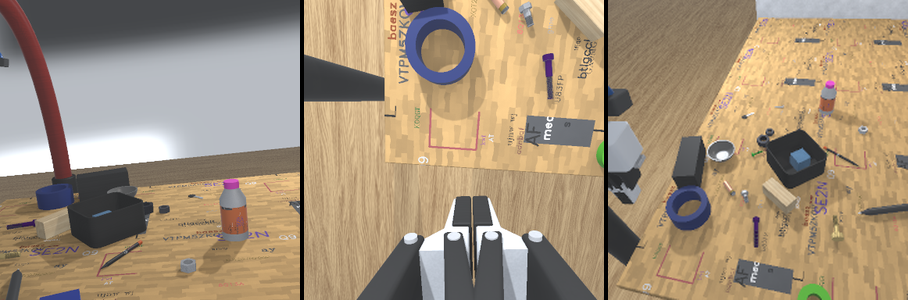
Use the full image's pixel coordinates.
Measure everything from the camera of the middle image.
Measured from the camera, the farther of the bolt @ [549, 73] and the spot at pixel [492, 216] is the bolt @ [549, 73].
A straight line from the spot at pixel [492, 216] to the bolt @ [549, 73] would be 35 cm long.
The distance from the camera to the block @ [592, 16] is 33 cm.
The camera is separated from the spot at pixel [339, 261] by 140 cm.
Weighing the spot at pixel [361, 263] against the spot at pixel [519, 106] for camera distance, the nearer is the spot at pixel [519, 106].
